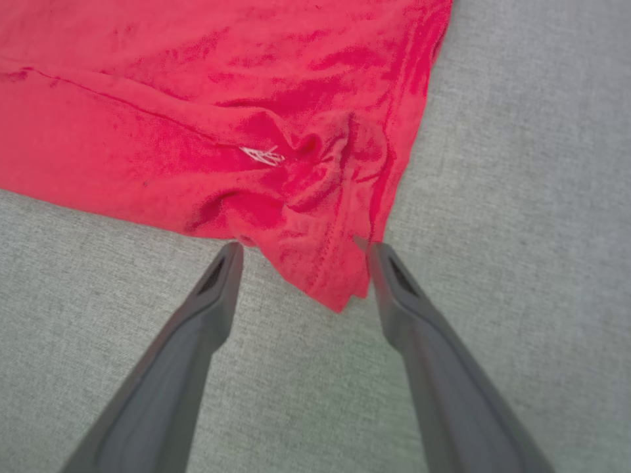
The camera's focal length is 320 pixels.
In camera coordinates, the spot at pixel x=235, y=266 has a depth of 0.098 metres.
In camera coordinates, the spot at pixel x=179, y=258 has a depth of 0.151 metres.
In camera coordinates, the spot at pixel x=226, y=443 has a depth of 0.141 metres.
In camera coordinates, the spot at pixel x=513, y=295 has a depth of 0.150 metres.
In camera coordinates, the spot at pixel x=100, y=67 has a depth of 0.168 metres.
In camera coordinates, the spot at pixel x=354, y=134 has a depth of 0.150 metres.
